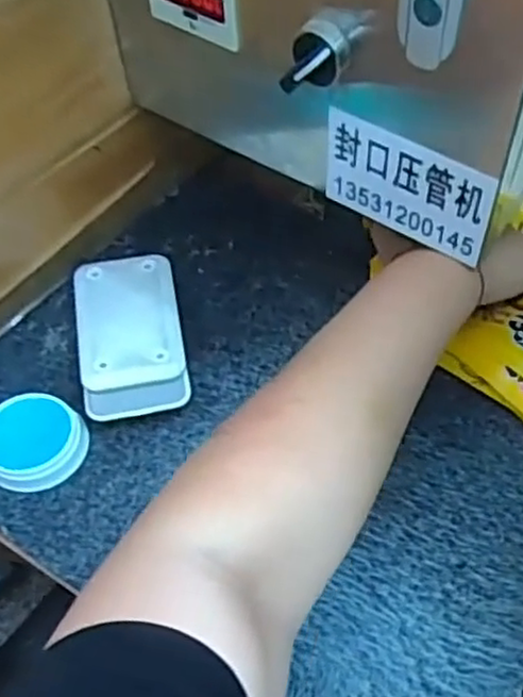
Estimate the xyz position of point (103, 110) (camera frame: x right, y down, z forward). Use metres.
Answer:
(-0.094, -0.142, 0.502)

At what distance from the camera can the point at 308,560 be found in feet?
1.11

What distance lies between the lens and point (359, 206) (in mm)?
448

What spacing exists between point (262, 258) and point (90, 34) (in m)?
0.18

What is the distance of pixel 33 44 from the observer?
0.45 m

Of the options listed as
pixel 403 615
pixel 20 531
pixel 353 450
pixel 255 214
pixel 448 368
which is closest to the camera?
pixel 353 450

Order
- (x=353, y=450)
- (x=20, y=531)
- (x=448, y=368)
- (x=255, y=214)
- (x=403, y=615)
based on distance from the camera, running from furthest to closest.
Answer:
(x=255, y=214) → (x=448, y=368) → (x=20, y=531) → (x=403, y=615) → (x=353, y=450)

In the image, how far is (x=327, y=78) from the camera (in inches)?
15.64

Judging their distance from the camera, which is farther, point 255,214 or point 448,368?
point 255,214

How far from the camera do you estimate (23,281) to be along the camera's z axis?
1.729 ft

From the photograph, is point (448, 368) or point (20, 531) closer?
point (20, 531)

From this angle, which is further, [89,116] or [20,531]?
[89,116]

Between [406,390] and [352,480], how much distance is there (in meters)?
0.06

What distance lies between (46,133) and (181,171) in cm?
13.3

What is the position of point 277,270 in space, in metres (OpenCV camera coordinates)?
(0.014, -0.054, 0.562)

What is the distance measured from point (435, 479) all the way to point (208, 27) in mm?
281

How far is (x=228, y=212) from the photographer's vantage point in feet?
1.96

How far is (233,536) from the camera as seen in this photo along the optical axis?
0.32 m

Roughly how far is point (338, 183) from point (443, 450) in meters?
0.17

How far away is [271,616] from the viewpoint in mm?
315

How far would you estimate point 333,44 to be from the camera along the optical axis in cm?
38.0

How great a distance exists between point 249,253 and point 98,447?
0.18 meters

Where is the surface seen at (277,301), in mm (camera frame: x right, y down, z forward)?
(13, -31, 545)
